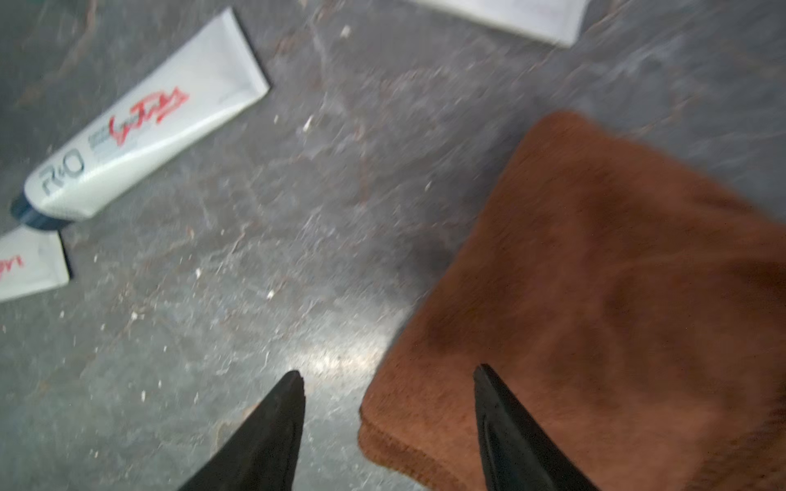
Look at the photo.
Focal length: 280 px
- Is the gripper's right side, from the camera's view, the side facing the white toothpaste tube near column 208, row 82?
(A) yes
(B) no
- (B) no
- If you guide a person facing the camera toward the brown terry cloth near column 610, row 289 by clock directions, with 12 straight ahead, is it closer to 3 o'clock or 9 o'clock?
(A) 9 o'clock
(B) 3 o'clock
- (A) 9 o'clock
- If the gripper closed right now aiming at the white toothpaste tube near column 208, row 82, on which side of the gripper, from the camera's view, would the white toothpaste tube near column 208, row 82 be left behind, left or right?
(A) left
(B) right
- (A) left
